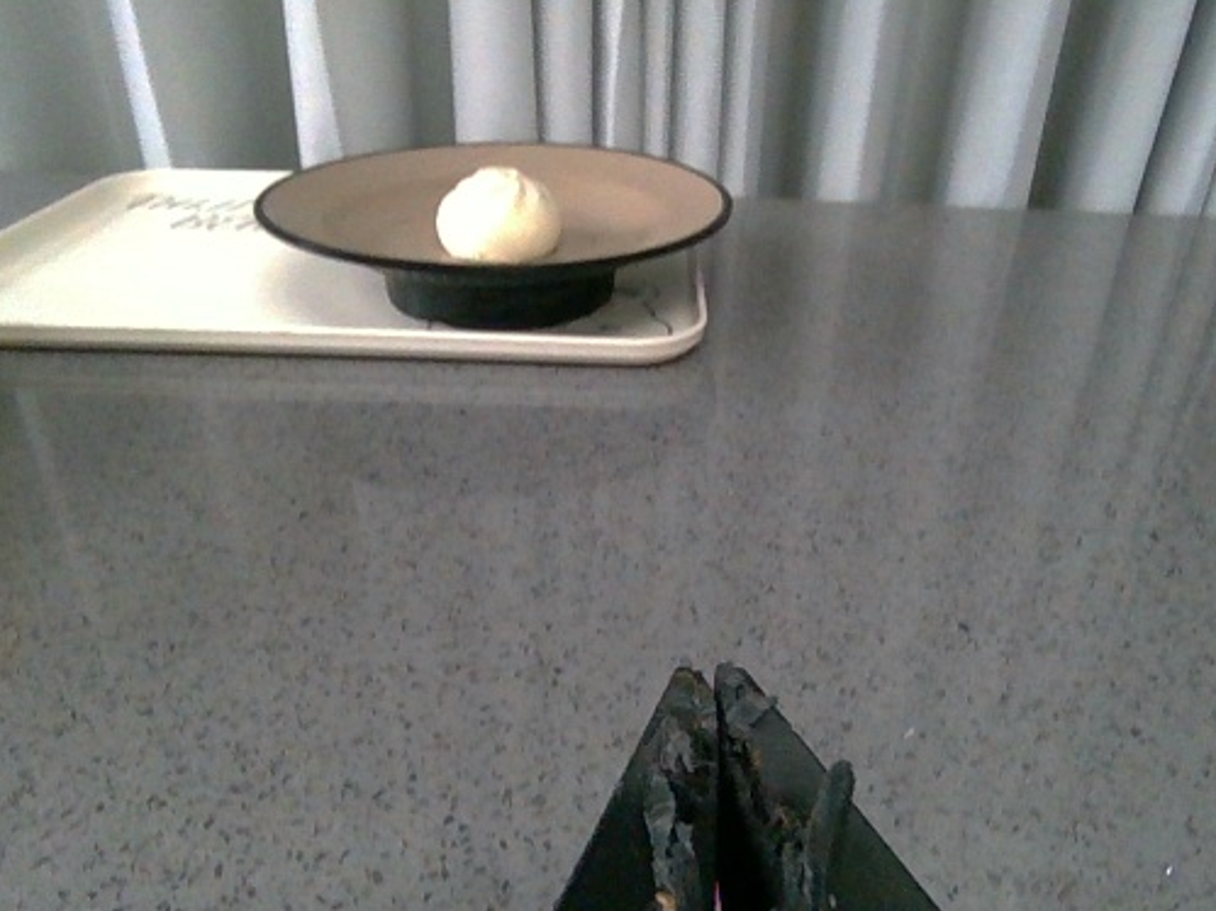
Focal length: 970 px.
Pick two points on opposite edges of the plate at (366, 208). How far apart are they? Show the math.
Real span ≈ 18.8 cm
Edge pixels: (274, 236), (710, 236)
Span in pixels = 710 − 274 = 436 px
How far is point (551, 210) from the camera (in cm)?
46.0
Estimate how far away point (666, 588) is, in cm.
28.7
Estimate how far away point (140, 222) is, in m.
0.588
